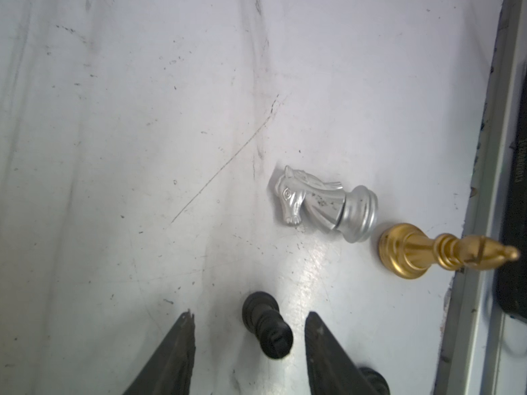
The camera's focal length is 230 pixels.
### What's the left-right separation from the fingertips to the silver knight?
That's 4.2 centimetres to the right.

### To aim at the gold bishop, where should the TCP go, across and up or down?
Just 8.9 centimetres to the right and 1.7 centimetres up.

### Find: distance between gripper tips and the black pawn.
Approximately 1.1 centimetres.

### Given the gripper's current pointing direction, how far ahead of the fingertips is the gold bishop?
2.0 centimetres or so.

